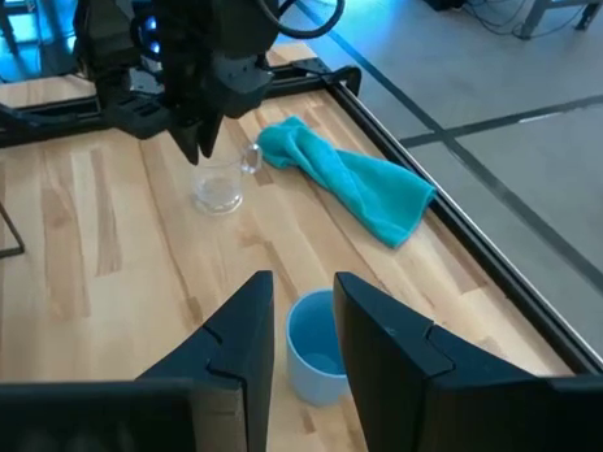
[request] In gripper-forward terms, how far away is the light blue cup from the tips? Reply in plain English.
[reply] The fingertips would draw level with the light blue cup after a forward move of 25 centimeters.
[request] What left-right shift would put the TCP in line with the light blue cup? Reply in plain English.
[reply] The lateral offset of the light blue cup from the gripper fingertips is 3 centimeters to the right.
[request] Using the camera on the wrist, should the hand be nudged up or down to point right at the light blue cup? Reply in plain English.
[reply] Pointing the TCP at the light blue cup means moving it in the image down.
